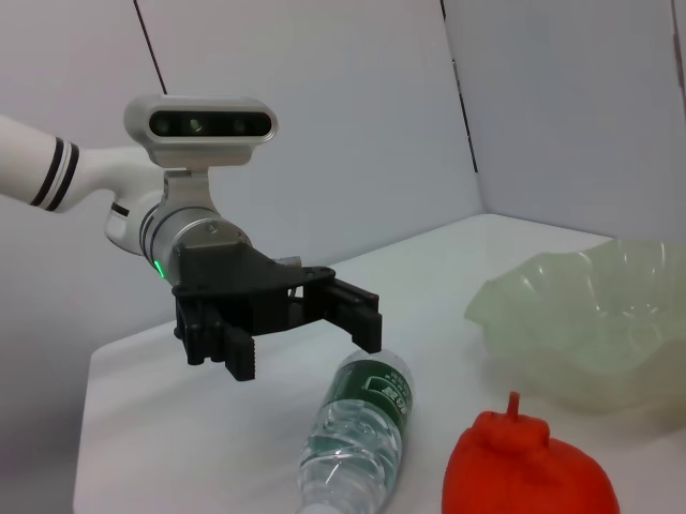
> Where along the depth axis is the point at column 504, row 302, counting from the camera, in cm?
~53.6 centimeters
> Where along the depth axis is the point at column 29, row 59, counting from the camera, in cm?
~78.8 centimeters
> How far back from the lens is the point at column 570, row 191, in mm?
~810 millimeters
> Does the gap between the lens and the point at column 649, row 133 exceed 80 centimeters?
Nope
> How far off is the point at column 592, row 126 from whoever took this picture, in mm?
~735 millimeters
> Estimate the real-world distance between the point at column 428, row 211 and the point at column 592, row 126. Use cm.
~31.6 centimeters
